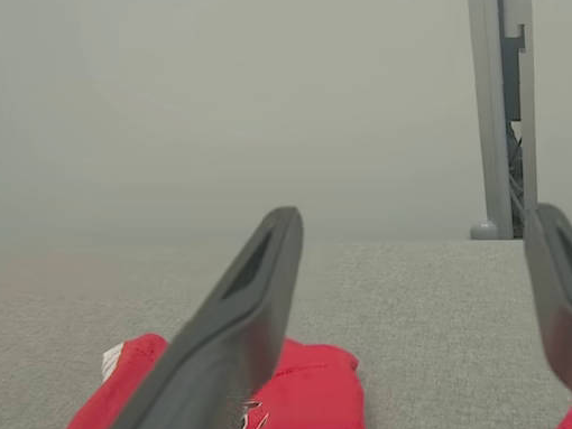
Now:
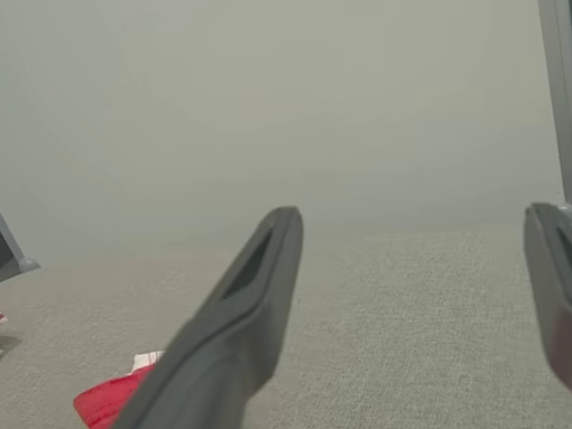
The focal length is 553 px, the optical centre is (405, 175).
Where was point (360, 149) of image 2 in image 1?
[292, 156]
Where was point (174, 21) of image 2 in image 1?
[108, 14]
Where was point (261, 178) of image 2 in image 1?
[190, 178]
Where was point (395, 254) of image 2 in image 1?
[313, 261]
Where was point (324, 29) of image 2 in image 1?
[262, 35]
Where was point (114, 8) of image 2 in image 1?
out of view
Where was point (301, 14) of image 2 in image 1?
[240, 18]
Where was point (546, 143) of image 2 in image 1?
[472, 162]
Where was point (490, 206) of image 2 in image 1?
[416, 219]
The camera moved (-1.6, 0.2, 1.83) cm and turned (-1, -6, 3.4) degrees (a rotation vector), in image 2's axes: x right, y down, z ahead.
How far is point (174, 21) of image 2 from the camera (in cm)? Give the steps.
In image 1: (108, 14)
Lens distortion: small
With the camera's turn undone = (108, 14) rotated by (1, 6, -3.4) degrees = (169, 27)
Disparity in y = 27 - 21 = 6 px, too small to triangulate
Depth ≈ 72.6 cm
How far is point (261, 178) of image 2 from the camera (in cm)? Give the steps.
In image 1: (190, 178)
Lens distortion: small
With the camera's turn undone = (190, 178) rotated by (1, 6, -3.4) degrees = (255, 179)
Disparity in x = 255 - 261 = -6 px, too small to triangulate
Depth ≈ 79.7 cm
